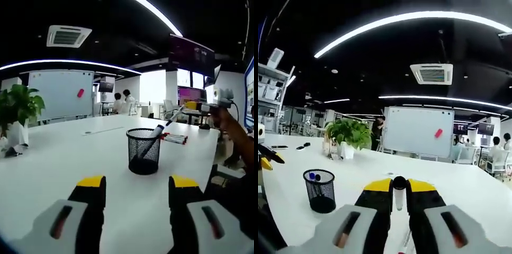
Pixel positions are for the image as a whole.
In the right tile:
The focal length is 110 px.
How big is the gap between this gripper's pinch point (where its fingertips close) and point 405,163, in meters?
0.814

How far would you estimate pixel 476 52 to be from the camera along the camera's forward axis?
4.118ft

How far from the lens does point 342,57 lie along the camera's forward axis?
7.840 ft

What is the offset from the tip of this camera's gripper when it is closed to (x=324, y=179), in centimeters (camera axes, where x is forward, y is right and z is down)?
(9.4, -17.3, 6.7)

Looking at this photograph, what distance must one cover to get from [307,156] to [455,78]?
3409 millimetres

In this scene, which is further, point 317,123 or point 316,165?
point 317,123

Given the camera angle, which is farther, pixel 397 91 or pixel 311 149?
pixel 397 91

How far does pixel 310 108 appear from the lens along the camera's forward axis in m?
5.083

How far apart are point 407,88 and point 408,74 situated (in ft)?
2.945

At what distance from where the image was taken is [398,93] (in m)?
4.194

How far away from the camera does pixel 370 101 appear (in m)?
5.357

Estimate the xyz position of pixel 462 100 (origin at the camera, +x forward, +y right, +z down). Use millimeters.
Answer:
(3563, 3008, -1067)

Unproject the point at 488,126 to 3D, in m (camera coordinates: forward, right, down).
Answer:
(2.206, 2.989, -0.029)

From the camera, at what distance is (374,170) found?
2.074ft

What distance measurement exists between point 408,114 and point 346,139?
0.967 m

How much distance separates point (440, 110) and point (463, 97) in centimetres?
307.6

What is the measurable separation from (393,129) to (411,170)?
887 millimetres

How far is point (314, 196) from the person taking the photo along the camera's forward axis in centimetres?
19.4

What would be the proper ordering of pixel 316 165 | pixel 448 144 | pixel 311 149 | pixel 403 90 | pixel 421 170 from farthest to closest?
1. pixel 403 90
2. pixel 448 144
3. pixel 311 149
4. pixel 421 170
5. pixel 316 165

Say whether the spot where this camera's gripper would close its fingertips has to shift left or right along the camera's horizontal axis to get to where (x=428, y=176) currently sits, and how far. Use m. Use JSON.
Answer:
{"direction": "right", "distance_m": 0.234}

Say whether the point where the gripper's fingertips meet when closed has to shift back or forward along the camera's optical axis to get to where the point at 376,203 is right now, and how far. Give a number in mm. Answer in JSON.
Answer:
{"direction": "back", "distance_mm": 64}

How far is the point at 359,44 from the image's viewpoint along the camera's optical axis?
193.7 cm

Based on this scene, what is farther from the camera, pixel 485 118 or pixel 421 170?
pixel 485 118

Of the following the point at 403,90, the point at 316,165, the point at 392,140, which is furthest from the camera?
the point at 403,90

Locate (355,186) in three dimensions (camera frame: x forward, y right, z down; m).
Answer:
(0.398, -0.127, 0.240)

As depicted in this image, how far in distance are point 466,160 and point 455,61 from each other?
2.259 meters

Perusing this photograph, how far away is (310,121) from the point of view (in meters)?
4.948
